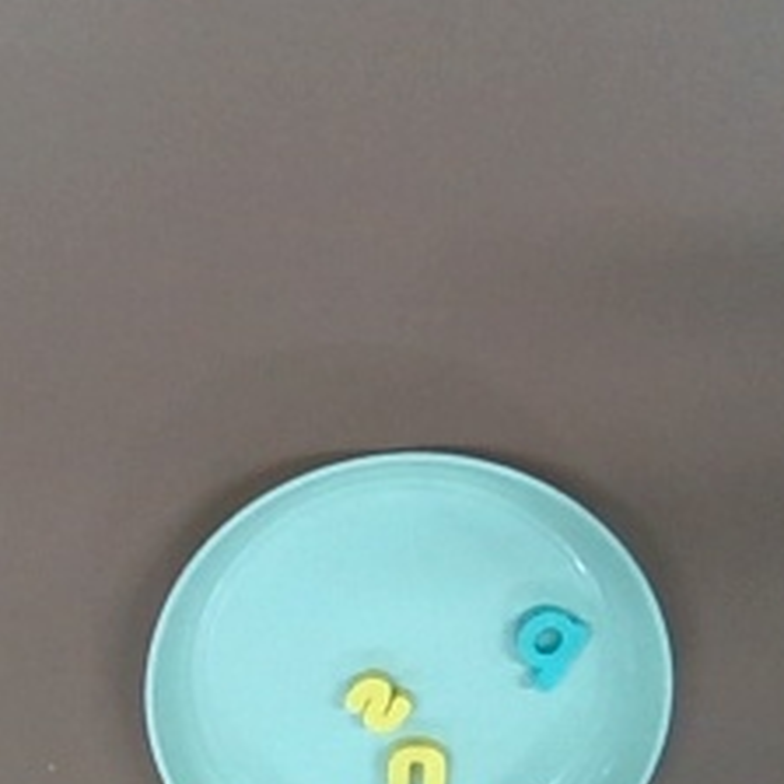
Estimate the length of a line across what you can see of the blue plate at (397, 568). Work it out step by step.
Actual span ~ 19.6 cm
Opposite edges: (148, 687), (670, 687)
Apparent span = 670 - 148 = 522 px
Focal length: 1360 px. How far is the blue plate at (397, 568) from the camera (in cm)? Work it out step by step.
Depth = focal length * actual span / apparent span = 1360 * 19.6 / 522 = 51.1 cm
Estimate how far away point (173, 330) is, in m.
0.49
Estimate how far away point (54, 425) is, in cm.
50.4
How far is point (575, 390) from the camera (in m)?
0.50
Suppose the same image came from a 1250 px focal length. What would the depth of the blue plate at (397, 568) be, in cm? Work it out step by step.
Depth = focal length * actual span / apparent span = 1250 * 19.6 / 522 = 46.9 cm
